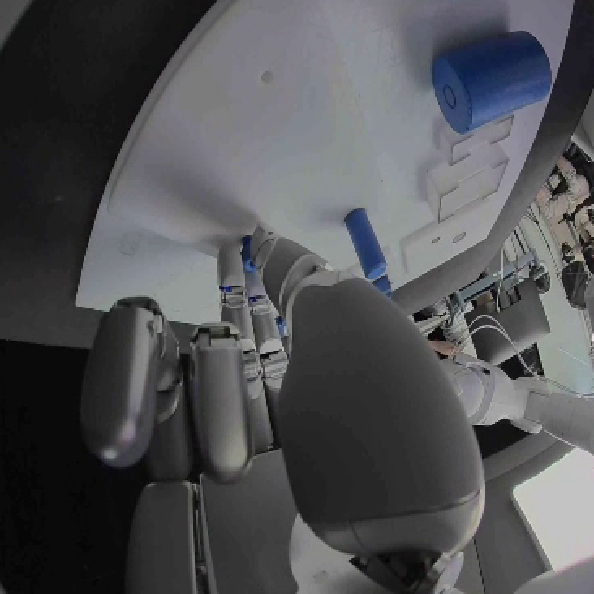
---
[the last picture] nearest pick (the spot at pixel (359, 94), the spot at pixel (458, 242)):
the spot at pixel (359, 94)
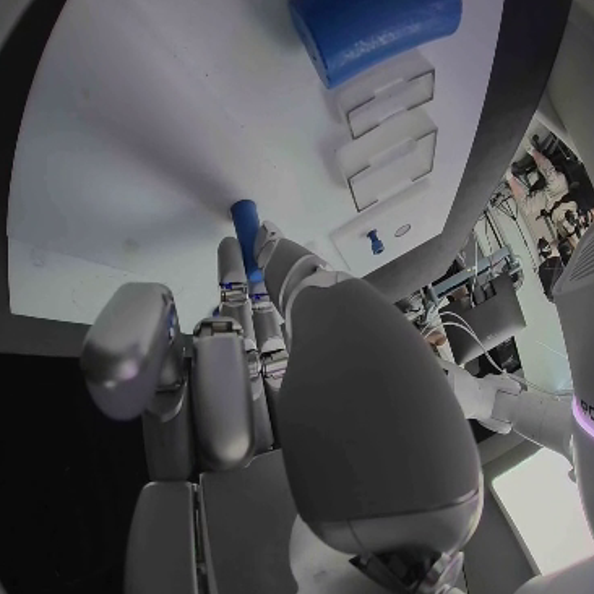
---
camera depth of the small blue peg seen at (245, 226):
13 cm
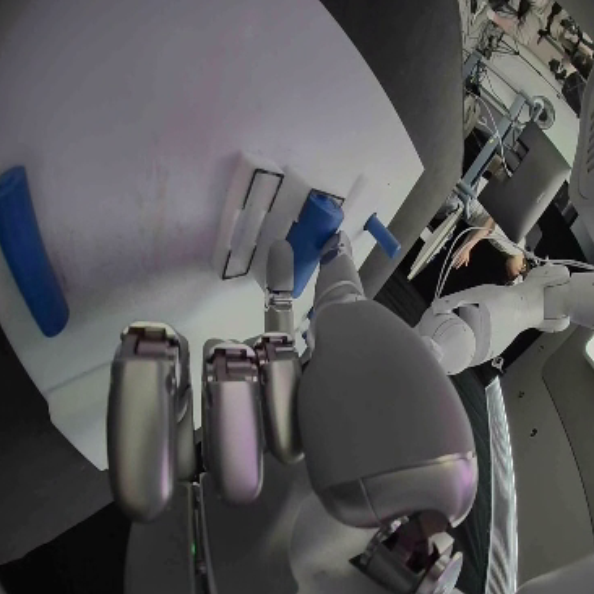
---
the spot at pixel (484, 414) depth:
184 cm
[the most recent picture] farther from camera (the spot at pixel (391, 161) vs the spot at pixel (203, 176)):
the spot at pixel (391, 161)
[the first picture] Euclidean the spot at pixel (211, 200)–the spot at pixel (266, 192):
3 cm
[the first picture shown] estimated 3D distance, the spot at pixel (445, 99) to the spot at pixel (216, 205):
13 cm
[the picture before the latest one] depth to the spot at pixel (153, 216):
12 cm
